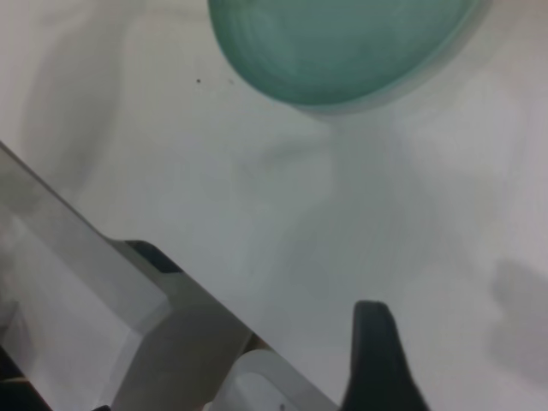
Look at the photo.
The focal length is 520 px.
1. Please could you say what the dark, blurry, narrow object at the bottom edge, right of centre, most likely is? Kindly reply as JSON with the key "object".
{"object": "gripper finger"}
2. Which lies at the greater depth: point (32, 326) or point (238, 294)?
Point (32, 326) is farther.
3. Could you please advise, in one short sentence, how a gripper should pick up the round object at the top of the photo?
Grip it gently by the rim and keep it level as you lift.
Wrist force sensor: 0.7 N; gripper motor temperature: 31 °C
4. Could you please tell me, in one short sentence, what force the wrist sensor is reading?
The wrist force sensor reads 0.7 N.
5. At what distance from the camera does point (495, 311) appear? (in mm)
Roughly 287mm.
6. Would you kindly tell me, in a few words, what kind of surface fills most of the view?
A smooth, white surface.
7. Seen from the camera, which is farther off, point (37, 255) or the plate at (342, 43)?
The more distant is point (37, 255).
